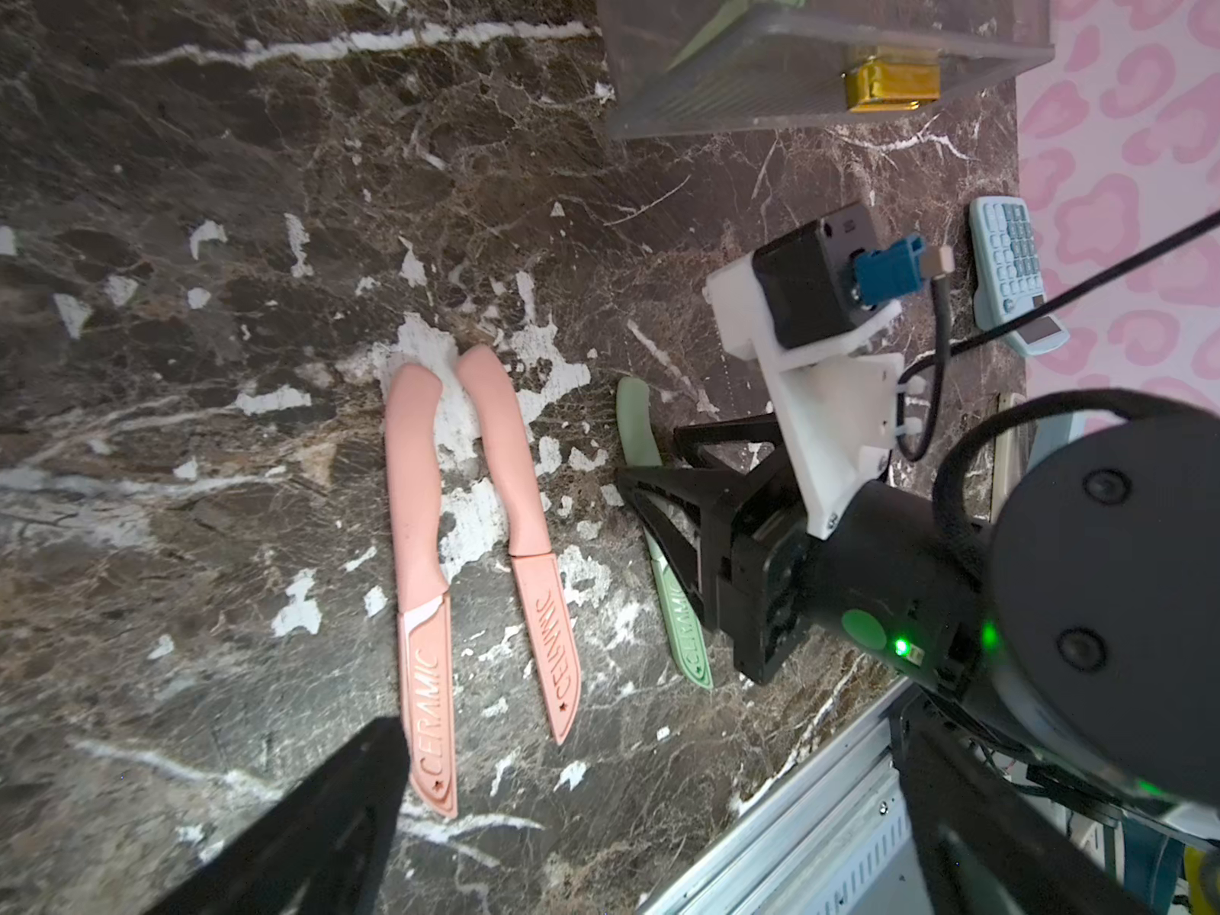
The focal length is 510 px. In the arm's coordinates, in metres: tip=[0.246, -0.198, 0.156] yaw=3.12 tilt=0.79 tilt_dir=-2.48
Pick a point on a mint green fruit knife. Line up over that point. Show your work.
Mint green fruit knife: pixel (636, 443)
Spot straight below the gripper: (439, 594)
Gap right in the image ≈ 0.096 m
Gap up in the image ≈ 0.056 m
Image right, in the arm's axes = (cos(yaw), sin(yaw)) = (cos(3.12), sin(3.12)) = (-1.000, 0.022)
Image up, in the arm's axes = (-sin(yaw), cos(yaw)) = (-0.022, -1.000)
Move = gap right × image right + gap up × image up = 0.096 × (-1.000, 0.022) + 0.056 × (-0.022, -1.000) = (-0.097, -0.054) m
Goal = tip + move = (0.246, -0.198) + (-0.097, -0.054) = (0.149, -0.252) m
Length of the move = √((-0.097)² + (-0.054)²) = 0.111 m
Already lined up (within 0.02 m)? 0.111 ≥ 0.02, so no
